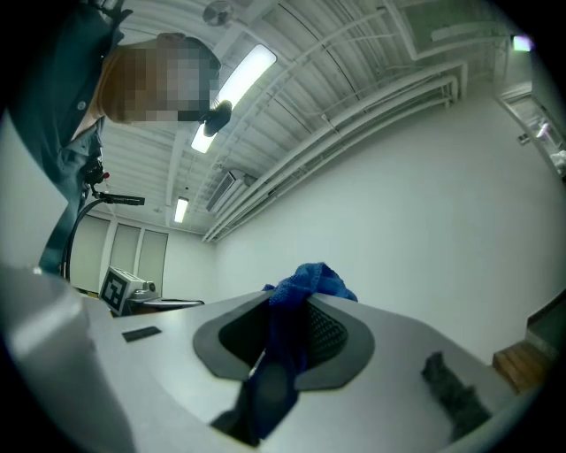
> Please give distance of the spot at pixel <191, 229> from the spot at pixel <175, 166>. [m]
around 2.957 metres
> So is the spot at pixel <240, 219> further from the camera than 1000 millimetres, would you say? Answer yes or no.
yes
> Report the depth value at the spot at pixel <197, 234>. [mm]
around 4160 millimetres
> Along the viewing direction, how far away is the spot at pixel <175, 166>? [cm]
around 154.3 centimetres
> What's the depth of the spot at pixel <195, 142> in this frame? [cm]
around 112.7 centimetres
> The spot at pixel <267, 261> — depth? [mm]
around 2185 millimetres
